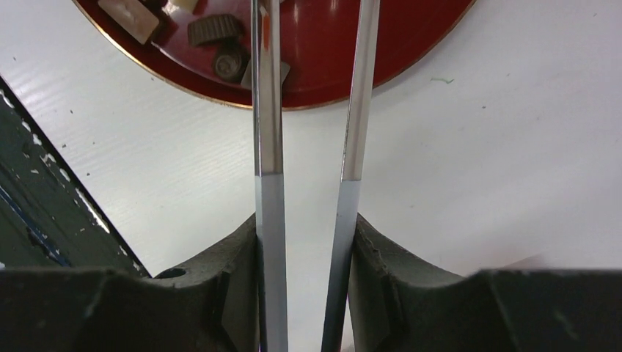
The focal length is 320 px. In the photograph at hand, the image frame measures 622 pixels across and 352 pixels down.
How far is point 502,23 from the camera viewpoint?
0.738 ft

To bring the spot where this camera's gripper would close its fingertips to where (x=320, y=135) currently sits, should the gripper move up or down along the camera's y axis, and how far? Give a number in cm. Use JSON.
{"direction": "up", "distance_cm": 5.0}

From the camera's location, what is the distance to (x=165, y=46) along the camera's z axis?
0.746ft

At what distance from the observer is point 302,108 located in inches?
8.78

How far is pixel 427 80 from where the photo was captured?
23.9cm

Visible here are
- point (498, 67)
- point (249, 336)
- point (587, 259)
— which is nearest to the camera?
point (249, 336)

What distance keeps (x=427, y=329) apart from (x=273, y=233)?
6.4 centimetres

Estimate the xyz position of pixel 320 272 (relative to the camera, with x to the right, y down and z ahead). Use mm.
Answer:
(10, 90, 301)

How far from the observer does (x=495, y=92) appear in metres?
0.24

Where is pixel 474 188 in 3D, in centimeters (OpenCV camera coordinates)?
(14.1, 1.0, 26.9)

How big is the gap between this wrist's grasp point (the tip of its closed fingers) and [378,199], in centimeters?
13.8

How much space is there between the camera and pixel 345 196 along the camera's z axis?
4.38 inches

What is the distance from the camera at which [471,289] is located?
0.04m

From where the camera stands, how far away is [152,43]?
0.737 ft

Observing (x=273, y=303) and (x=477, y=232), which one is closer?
(x=273, y=303)

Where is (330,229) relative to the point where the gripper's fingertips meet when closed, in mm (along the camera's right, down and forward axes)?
(20, 30, 135)

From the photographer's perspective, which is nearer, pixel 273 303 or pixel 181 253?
pixel 273 303

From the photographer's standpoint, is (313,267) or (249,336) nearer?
(249,336)

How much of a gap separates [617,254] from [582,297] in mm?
366

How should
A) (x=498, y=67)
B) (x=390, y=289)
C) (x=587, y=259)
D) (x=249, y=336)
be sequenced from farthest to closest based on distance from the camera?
(x=587, y=259), (x=498, y=67), (x=249, y=336), (x=390, y=289)

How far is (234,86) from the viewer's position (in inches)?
9.18

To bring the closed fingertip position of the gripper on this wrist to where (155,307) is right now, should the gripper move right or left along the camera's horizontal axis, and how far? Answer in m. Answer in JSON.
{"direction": "left", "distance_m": 0.020}

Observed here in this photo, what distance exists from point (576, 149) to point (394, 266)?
0.878 ft

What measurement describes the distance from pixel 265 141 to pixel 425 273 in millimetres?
59

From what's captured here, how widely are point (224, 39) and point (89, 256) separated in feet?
0.79

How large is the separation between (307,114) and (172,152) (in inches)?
4.59

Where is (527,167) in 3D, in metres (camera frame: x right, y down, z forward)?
(0.182, -0.008, 0.262)
